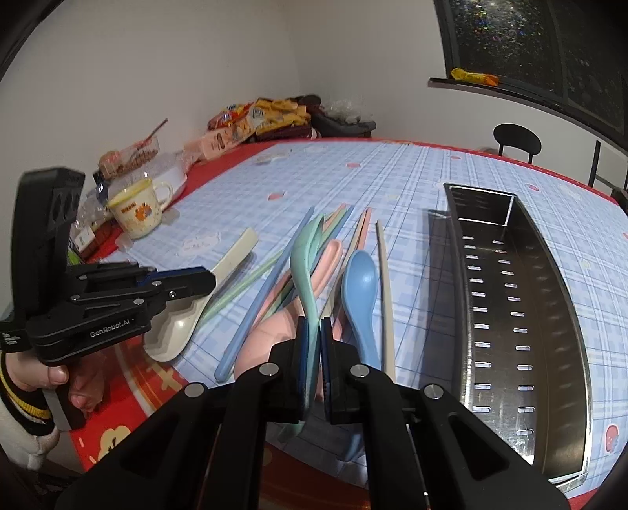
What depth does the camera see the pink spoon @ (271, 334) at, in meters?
~0.151 meters.

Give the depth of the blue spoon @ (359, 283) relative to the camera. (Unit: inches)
~6.9 inches.

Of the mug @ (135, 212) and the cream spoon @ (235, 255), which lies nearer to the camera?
The cream spoon.

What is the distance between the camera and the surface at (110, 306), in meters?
~0.097 meters.

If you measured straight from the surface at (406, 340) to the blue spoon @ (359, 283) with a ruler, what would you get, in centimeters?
~5.4 centimeters.

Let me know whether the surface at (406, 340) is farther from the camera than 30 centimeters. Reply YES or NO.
NO.

